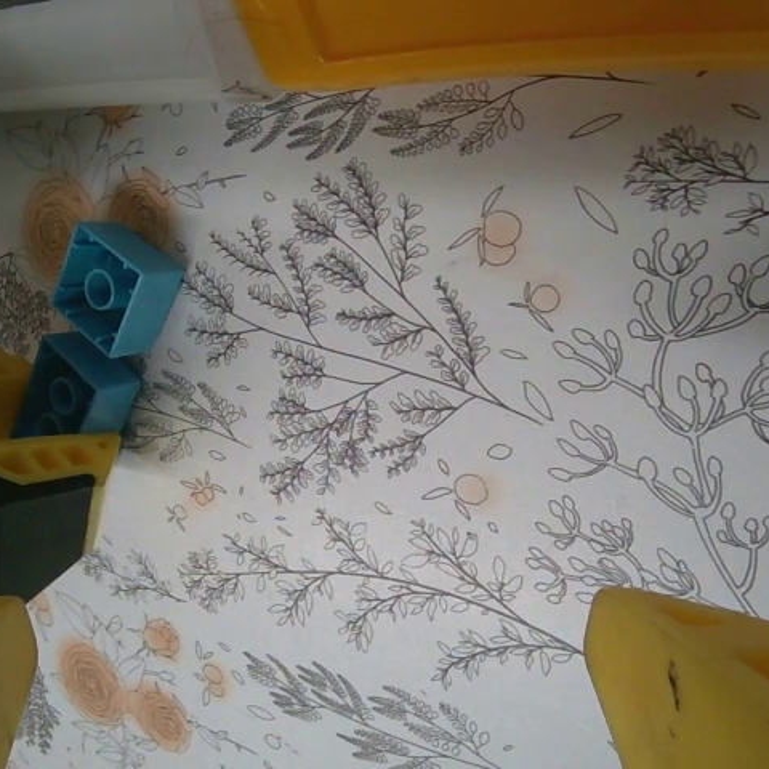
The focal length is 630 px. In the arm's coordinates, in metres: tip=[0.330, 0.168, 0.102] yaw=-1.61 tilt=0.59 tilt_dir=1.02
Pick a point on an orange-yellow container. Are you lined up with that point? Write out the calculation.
Orange-yellow container: at (314, 44)
Going straight down, the gripper lands at: (474, 465)
Gap right in the image ≈ -0.024 m
Gap up in the image ≈ 0.099 m
Image right, in the arm's axes = (cos(yaw), sin(yaw)) = (cos(-1.61), sin(-1.61)) = (-0.039, -0.999)
Image up, in the arm's axes = (-sin(yaw), cos(yaw)) = (0.999, -0.039)
Move = gap right × image right + gap up × image up = -0.024 × (-0.039, -0.999) + 0.099 × (0.999, -0.039) = (0.100, 0.020) m
Goal = tip + move = (0.330, 0.168) + (0.100, 0.020) = (0.430, 0.188) m
Length of the move = √(0.100² + 0.020²) = 0.102 m
Lined up (within 0.02 m)? 0.102 ≥ 0.02, so no
